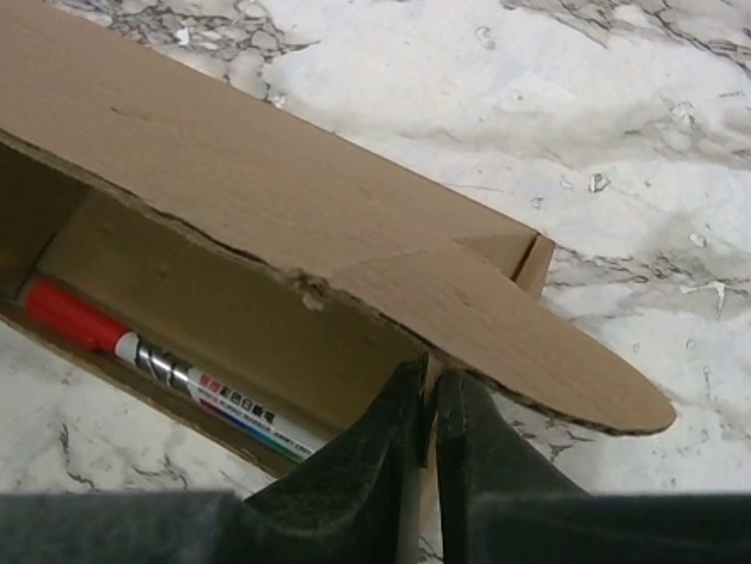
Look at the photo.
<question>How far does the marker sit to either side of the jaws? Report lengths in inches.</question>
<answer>Around 4.5 inches to the left.</answer>
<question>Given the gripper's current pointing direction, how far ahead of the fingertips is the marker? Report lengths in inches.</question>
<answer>Roughly 1.7 inches ahead of the tips.</answer>
